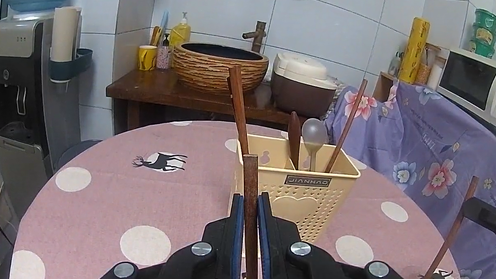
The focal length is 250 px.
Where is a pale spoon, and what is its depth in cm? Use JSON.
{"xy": [313, 136], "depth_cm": 31.8}
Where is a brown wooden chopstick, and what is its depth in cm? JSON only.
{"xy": [250, 250], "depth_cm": 12.2}
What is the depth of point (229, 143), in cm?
60.0
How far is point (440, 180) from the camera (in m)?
0.726
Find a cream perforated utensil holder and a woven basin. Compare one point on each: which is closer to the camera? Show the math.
Cream perforated utensil holder: pixel (301, 197), depth ≈ 27.2 cm
Woven basin: pixel (221, 66), depth ≈ 81.7 cm
Compare the depths: 27.2 < 81.7
Answer: cream perforated utensil holder
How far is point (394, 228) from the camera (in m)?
0.419
